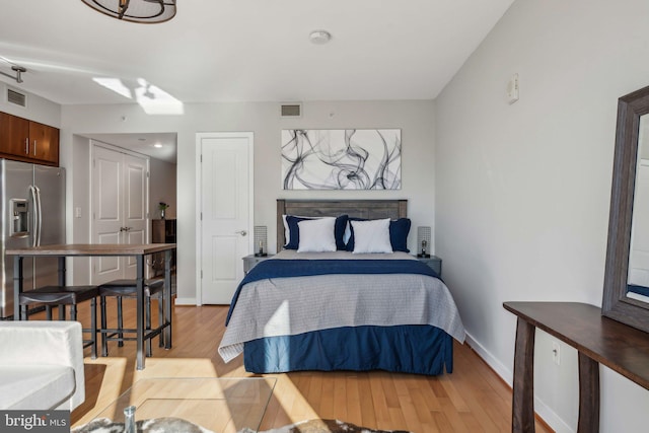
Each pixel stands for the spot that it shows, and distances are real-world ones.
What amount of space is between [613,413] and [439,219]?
291 centimetres

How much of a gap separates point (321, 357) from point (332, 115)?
302cm

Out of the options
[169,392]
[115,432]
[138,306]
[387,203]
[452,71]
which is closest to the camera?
[115,432]

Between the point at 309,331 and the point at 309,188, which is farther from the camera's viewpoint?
the point at 309,188

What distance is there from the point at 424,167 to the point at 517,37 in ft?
7.34

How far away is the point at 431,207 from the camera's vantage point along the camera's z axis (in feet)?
14.9

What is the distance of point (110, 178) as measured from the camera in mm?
5461

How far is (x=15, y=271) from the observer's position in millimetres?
2709

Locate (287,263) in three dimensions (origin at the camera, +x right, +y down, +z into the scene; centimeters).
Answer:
(-32, 40, 309)

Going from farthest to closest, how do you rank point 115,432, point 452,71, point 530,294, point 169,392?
point 452,71 → point 530,294 → point 169,392 → point 115,432

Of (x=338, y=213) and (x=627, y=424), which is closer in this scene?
(x=627, y=424)

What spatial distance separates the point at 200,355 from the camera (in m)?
3.03

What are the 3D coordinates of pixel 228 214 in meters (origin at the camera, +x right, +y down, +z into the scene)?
(-1.24, -0.03, 4.68)

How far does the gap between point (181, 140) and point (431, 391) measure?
4.04 metres

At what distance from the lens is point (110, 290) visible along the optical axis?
292 cm

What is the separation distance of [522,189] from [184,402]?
222 cm

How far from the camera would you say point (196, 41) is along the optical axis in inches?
119

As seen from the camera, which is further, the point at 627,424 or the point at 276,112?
the point at 276,112

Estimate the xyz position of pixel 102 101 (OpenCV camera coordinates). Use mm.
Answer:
(-2814, -1455, 4605)

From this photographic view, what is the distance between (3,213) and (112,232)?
5.69 feet

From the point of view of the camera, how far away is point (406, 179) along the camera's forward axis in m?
4.55

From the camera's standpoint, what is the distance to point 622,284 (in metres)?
1.36

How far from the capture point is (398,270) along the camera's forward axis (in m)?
2.72
